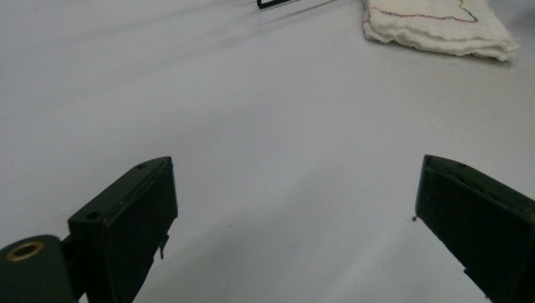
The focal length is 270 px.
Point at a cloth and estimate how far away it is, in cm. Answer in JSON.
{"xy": [435, 24], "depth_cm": 25.1}
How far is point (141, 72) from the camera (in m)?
0.195
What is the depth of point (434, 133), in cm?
18.7
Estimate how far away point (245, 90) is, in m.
0.194
